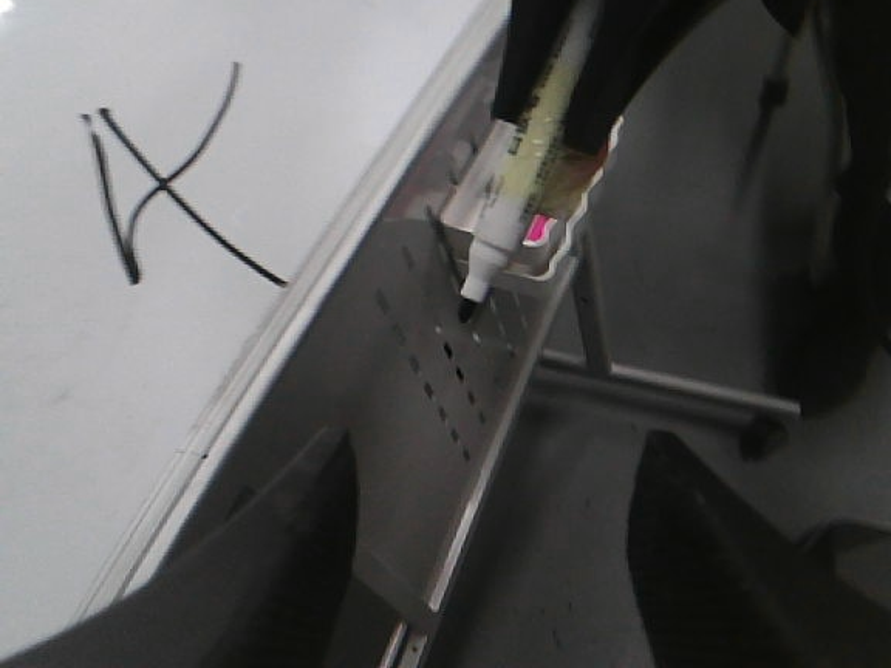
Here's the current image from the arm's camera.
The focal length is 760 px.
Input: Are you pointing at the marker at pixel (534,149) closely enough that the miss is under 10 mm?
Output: no
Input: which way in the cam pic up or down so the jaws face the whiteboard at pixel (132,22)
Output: up
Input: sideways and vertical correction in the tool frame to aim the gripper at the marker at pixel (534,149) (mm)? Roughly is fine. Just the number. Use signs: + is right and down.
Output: (13, -28)
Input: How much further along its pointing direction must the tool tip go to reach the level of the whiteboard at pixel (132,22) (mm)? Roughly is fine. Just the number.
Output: 278
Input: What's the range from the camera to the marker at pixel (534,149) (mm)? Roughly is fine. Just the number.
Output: 213
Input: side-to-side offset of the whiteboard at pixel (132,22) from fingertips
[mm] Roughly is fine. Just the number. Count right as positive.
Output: -164
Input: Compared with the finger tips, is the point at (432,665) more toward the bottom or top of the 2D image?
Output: bottom
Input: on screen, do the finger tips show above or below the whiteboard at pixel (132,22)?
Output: below
